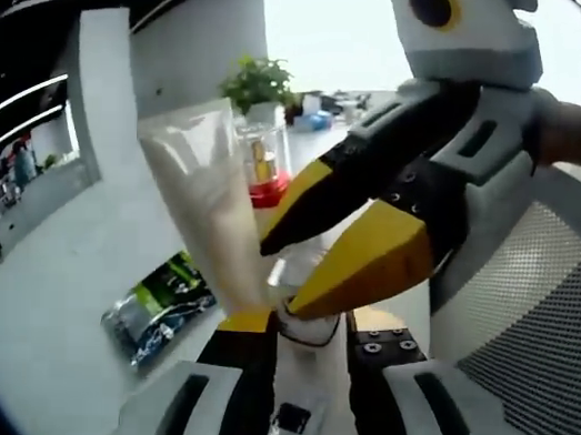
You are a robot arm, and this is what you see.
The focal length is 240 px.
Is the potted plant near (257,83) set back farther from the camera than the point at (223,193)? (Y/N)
Y
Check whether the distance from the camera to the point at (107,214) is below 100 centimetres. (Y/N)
Y
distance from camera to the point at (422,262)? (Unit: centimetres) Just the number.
5.9
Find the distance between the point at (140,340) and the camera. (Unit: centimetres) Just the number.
18.2
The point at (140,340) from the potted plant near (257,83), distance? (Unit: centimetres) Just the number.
95.9
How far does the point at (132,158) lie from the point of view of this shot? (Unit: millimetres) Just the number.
2248
